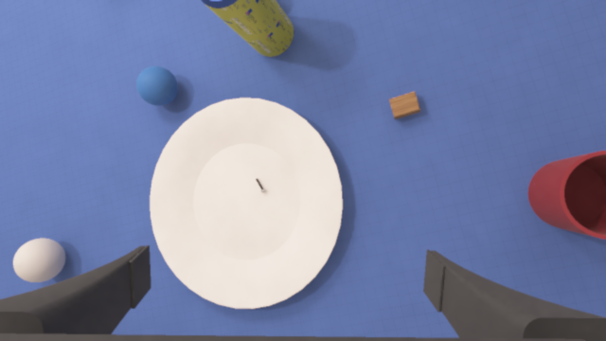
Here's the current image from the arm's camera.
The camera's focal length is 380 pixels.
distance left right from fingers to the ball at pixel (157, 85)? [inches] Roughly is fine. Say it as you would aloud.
Six inches left.
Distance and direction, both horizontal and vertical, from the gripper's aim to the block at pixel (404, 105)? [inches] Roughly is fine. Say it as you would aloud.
Five inches right, three inches up.
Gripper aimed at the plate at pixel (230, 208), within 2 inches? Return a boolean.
False
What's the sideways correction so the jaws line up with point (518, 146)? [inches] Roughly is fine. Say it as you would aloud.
Nine inches right.
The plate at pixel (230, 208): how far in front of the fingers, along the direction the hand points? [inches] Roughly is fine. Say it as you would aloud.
Twelve inches.
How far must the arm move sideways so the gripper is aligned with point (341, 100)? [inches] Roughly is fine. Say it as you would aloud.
Two inches right.
